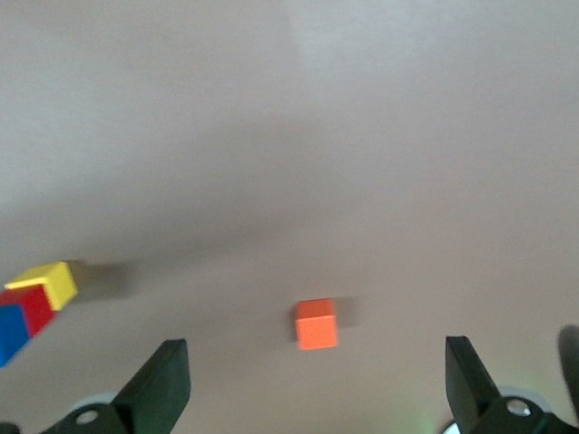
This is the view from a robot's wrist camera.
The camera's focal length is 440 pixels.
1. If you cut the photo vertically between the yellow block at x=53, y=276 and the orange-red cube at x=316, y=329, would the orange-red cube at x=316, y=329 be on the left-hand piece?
No
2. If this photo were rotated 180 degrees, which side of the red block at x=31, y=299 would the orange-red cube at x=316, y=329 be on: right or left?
Left
